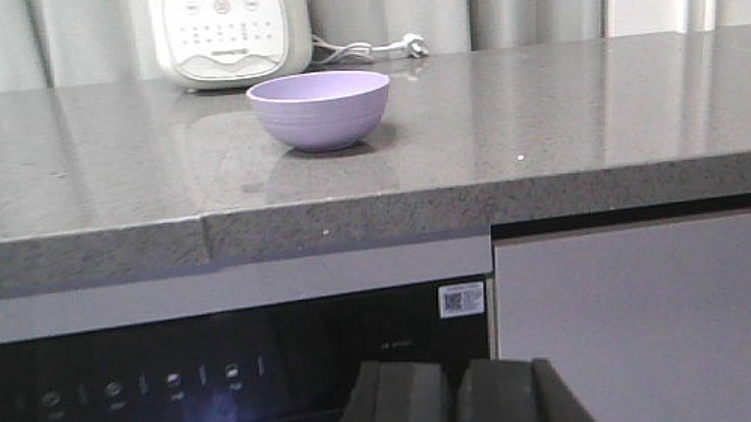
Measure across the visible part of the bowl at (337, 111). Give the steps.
True size ≈ 11.4 cm
Edges: (256, 111), (383, 111)
Size in the image = 383 - 256 = 127 px
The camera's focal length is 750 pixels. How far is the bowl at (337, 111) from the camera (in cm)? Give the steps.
Distance from the camera = focal length * true size / size in the image = 750 * 11.4 / 127 = 67.3 cm
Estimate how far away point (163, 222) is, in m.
0.565
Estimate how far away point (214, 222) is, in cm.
57.3
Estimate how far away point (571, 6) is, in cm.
124.1
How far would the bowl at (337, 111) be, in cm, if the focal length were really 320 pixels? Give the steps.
Distance from the camera = focal length * true size / size in the image = 320 * 11.4 / 127 = 28.7 cm
